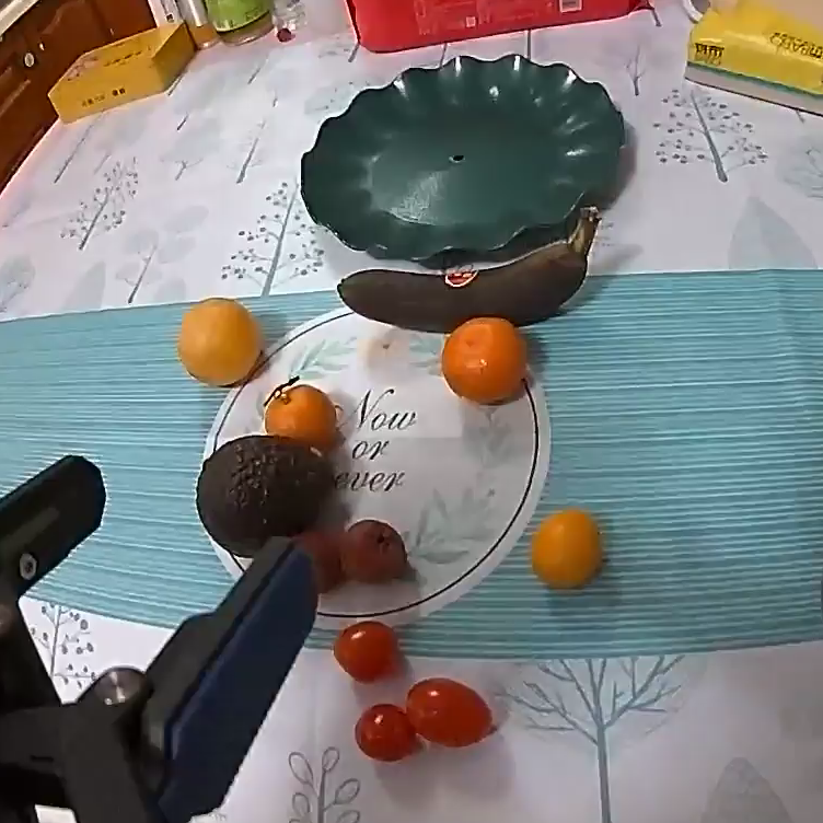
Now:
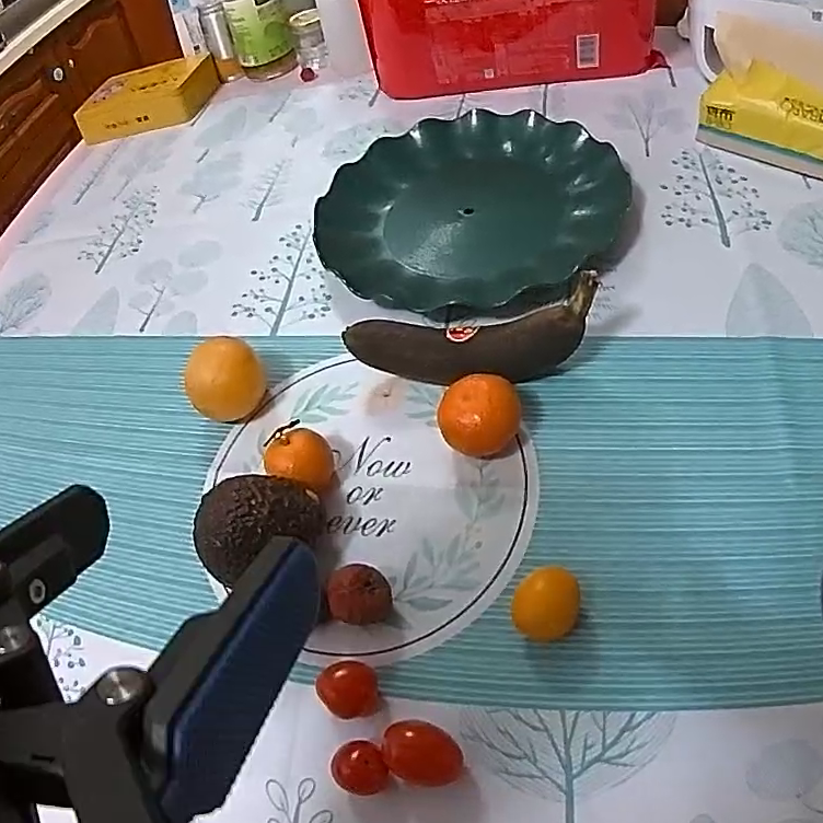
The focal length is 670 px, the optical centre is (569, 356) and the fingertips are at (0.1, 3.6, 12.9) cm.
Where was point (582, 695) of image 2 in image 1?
[609, 641]
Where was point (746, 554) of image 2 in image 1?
[766, 488]
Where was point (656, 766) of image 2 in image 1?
[688, 711]
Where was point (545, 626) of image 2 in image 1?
[566, 572]
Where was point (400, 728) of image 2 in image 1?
[423, 688]
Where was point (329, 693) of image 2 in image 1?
[348, 656]
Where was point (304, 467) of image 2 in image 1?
[307, 424]
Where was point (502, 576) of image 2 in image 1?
[518, 523]
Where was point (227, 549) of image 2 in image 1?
[232, 514]
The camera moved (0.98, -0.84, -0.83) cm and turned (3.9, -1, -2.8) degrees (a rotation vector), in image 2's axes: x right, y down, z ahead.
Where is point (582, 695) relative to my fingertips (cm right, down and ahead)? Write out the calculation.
Same point in image 1: (609, 641)
Lens distortion: large, but it mostly cancels out here
Without the rotation = (609, 641) rotated by (-3.9, 1, 2.8) degrees = (607, 699)
Disparity in x = 607 - 582 = 25 px
Pixels from centre = 607 - 569 = 38 px
Depth = (focal length * move right - pixels from centre * move ahead) / disparity = (670 * 0.98 - 38 * (-0.83)) / 25 = (656.6 - (-31.54)) / 25 = 688.14 / 25 = 27.5 cm
Right of the camera ~ 0.6 cm
Down from the camera ~ 15.3 cm
From the fingertips = (right, down, depth) - fingertips = (0.6, 15.3, 27.5) - (0.1, 3.6, 12.9) = (0.5, 11.7, 14.6) cm
Would closing now pinch that exact spot? no
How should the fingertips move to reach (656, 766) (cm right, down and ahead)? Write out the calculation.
Same point in image 1: (688, 711)
Lens distortion: large, but it mostly cancels out here
Without the rotation = (688, 711) rotated by (-3.9, 1, 2.8) degrees = (686, 779)
Disparity in x = 686 - 656 = 30 px
Pixels from centre = 686 - 569 = 117 px
Depth = (focal length * move right - pixels from centre * move ahead) / disparity = (670 * 0.98 - 117 * (-0.83)) / 30 = (656.6 - (-97.11)) / 30 = 753.71 / 30 = 25.1 cm
Right of the camera ~ 3.8 cm
Down from the camera ~ 17.9 cm
From the fingertips = (right, down, depth) - fingertips = (3.8, 17.9, 25.1) - (0.1, 3.6, 12.9) = (3.7, 14.3, 12.2) cm
Would closing now pinch that exact spot? no
